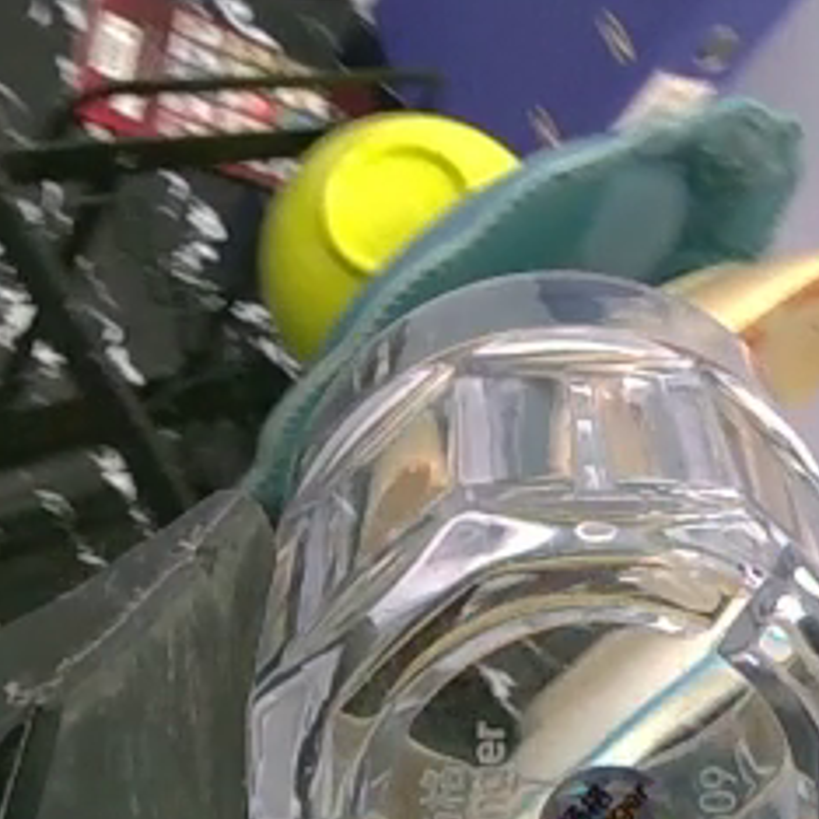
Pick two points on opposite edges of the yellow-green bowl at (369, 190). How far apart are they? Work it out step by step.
Real span ≈ 9.0 cm
Edges: (264, 298), (452, 119)
Span in pixels = sqrt((452 - 264)^2 + (298 - 119)^2) = 260 px
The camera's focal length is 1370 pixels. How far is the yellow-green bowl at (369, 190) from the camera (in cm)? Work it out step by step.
Distance from the camera = focal length * real span / span in pixels = 1370 * 9.0 / 260 = 47.4 cm
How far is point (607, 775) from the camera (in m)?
0.121
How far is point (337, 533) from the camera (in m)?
0.132
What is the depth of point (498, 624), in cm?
11.6
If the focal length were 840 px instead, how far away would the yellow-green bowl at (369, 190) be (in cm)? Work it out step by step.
Distance from the camera = focal length * real span / span in pixels = 840 * 9.0 / 260 = 29.1 cm
